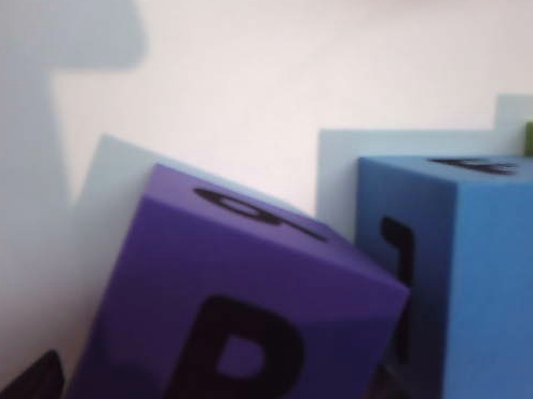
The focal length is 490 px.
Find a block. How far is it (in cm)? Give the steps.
Pixel: (244, 320)
Opposite edges: (105, 295), (363, 392)
Span in pixels = √((363 - 105)² + (392 - 295)²) = 276 px
Physical span ≈ 4.7 cm
Depth = focal length · physical span / span in pixels = 490 · 4.7 / 276 = 8.3 cm
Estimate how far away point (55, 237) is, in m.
0.13
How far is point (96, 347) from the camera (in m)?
0.08
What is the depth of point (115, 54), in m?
0.12
